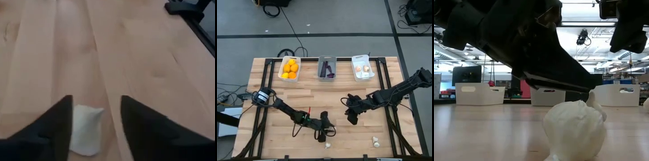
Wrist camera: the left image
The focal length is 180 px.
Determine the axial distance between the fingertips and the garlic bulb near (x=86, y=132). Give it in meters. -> 0.021 meters
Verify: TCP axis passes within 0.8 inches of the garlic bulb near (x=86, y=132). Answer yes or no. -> no
